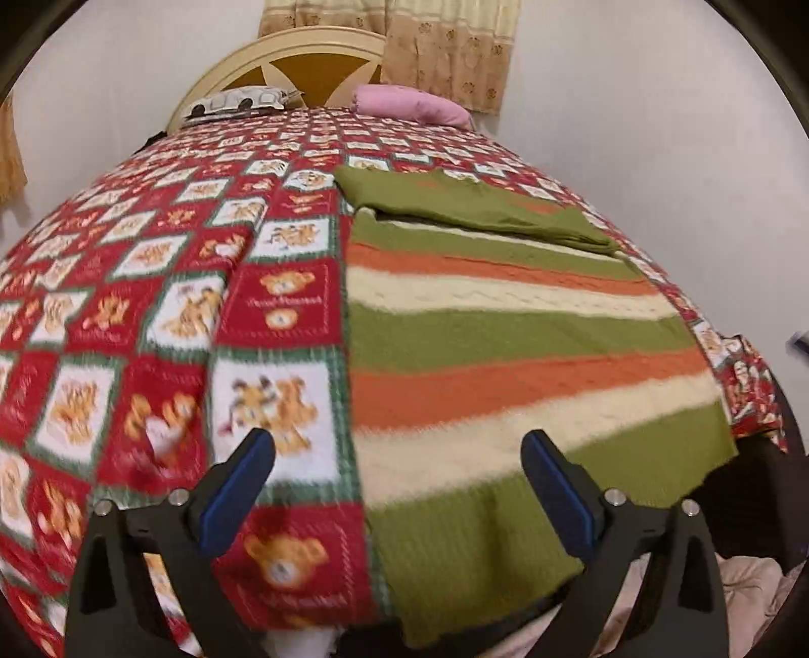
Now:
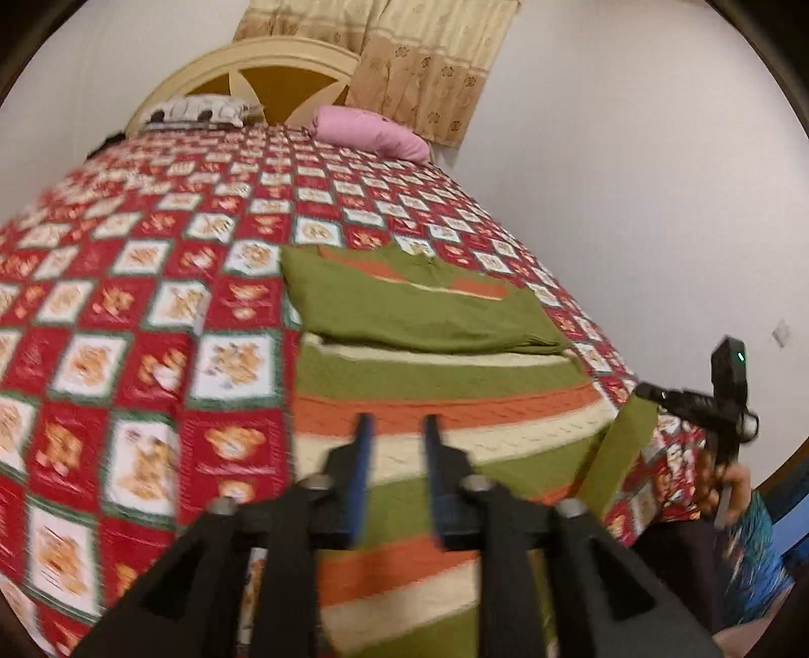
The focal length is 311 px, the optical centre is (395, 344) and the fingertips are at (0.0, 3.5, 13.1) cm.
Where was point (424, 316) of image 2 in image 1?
[474, 207]
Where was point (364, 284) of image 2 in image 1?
[416, 186]
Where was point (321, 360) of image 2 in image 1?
[376, 225]
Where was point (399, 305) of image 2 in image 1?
[449, 199]
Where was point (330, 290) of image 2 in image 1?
[383, 187]
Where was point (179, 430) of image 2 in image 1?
[232, 280]
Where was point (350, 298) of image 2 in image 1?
[402, 191]
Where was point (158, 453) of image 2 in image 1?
[207, 298]
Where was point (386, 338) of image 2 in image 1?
[439, 216]
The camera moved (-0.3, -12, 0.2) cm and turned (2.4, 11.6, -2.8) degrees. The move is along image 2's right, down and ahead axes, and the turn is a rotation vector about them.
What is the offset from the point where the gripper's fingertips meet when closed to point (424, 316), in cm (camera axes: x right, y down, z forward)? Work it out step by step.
Same point in image 1: (474, 207)
Lens distortion: too large to triangulate
Estimated depth ≈ 37.3 cm
Right of the camera = (x − centre x) × depth ÷ focal length = (424 − 395) × 37.3 ÷ 311 = 3.5 cm
Down from the camera = (y − centre y) × depth ÷ focal length = (316 − 344) × 37.3 ÷ 311 = -3.4 cm
From the fingertips = (right, down, depth) − fingertips = (3.5, -3.4, 37.3) − (0.0, 3.5, 13.1) = (3.5, -6.9, 24.2) cm
Between the fingers? no
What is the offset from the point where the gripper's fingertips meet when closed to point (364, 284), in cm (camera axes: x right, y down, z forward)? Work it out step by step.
Same point in image 1: (416, 186)
Lens distortion: too large to triangulate
Estimated depth ≈ 37.4 cm
Right of the camera ≈ -3.8 cm
Down from the camera ≈ -7.4 cm
From the fingertips = (right, down, depth) − fingertips = (-3.8, -7.4, 37.4) − (0.0, 3.5, 13.1) = (-3.8, -10.9, 24.3) cm
Between the fingers? no
